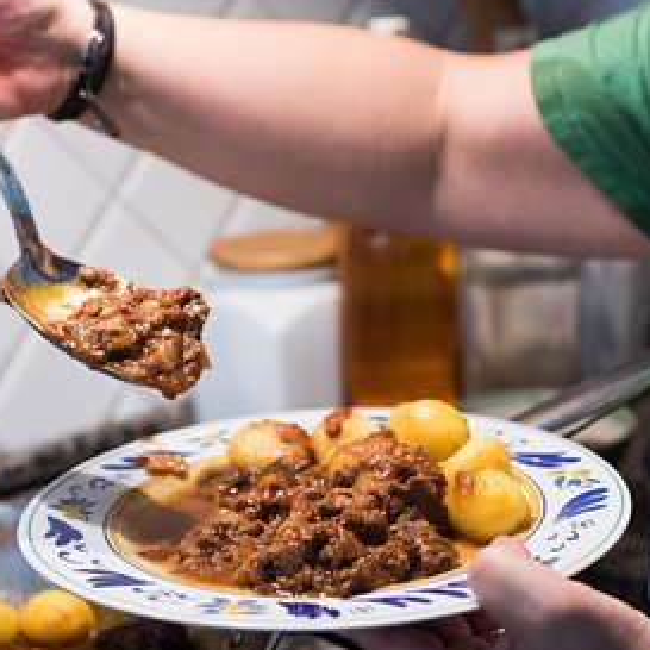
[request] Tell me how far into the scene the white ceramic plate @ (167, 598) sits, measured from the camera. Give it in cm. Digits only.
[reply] 86.0
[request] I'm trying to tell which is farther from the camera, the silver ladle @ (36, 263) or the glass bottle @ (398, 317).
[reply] glass bottle
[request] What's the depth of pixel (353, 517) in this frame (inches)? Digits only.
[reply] 35.7
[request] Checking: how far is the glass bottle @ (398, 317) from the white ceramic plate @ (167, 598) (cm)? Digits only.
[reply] 57.7
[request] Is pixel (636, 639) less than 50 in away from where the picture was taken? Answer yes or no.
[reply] Yes
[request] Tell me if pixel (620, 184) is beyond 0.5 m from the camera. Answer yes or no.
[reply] Yes
